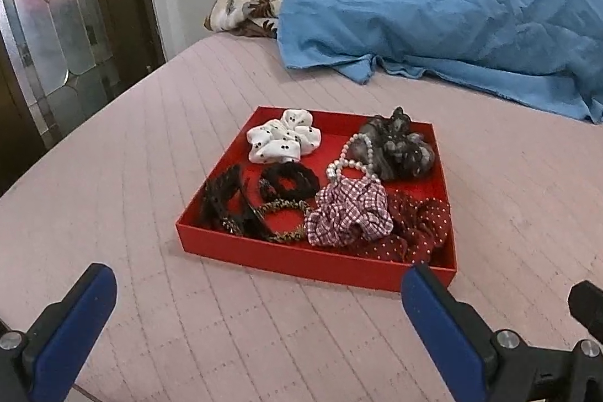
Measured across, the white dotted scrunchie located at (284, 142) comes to 0.09 metres.
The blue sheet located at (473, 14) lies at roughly 0.51 metres from the camera.
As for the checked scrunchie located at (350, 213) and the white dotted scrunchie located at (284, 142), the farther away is the white dotted scrunchie.
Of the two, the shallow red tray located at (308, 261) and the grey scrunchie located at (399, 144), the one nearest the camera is the shallow red tray.
